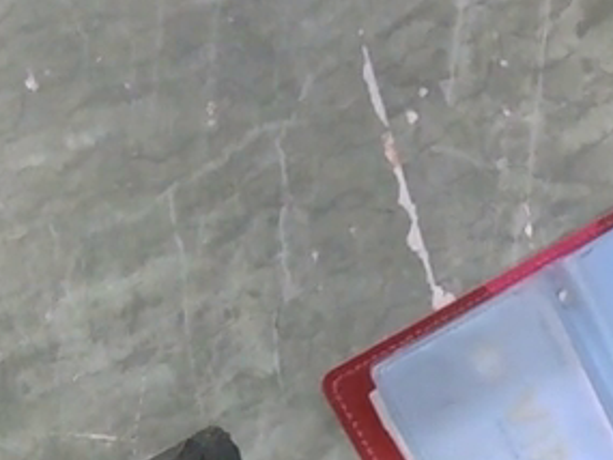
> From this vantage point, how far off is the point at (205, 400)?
~26.6 cm
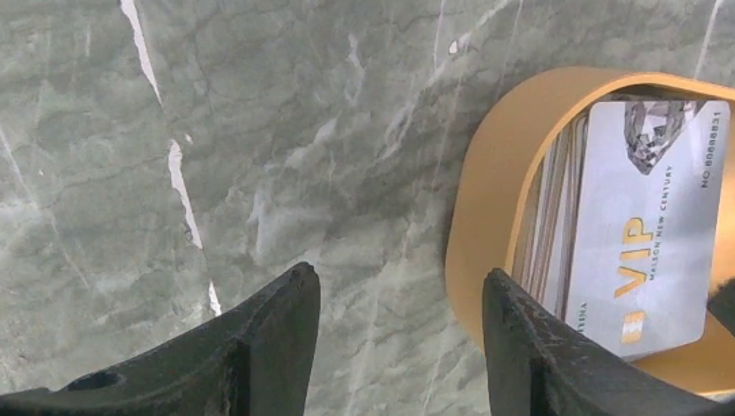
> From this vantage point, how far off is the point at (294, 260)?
~17.9 cm
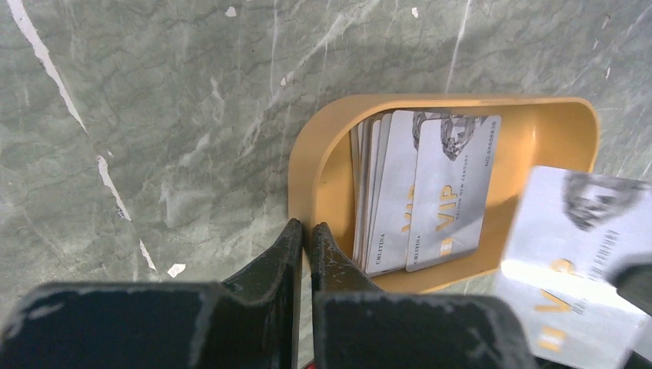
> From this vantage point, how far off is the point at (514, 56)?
~20.7 cm
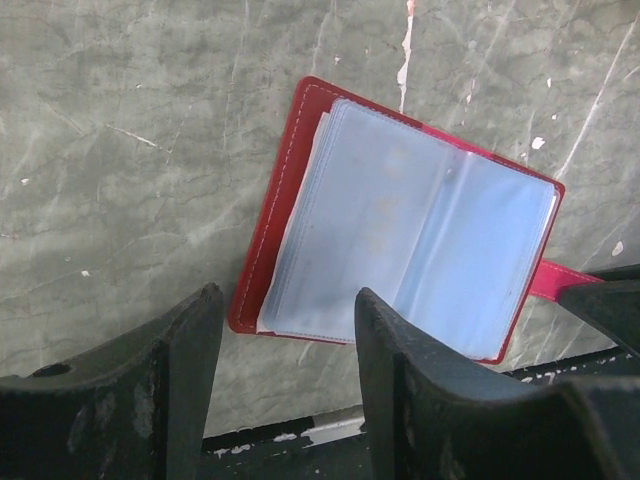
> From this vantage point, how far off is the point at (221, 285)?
~17.2 cm
